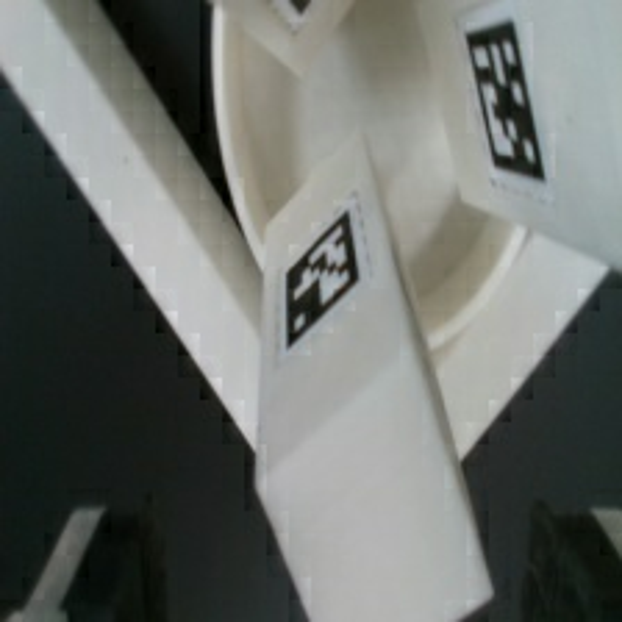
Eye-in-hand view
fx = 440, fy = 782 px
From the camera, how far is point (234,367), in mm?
I'd estimate 153 mm.
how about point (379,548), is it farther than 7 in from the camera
No.
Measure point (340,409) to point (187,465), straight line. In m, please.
Around 0.134 m.
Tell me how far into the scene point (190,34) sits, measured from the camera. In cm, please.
It's roughly 16.0 cm from the lens.
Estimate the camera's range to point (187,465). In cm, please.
It's about 19.8 cm away.
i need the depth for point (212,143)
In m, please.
0.167 m, roughly.
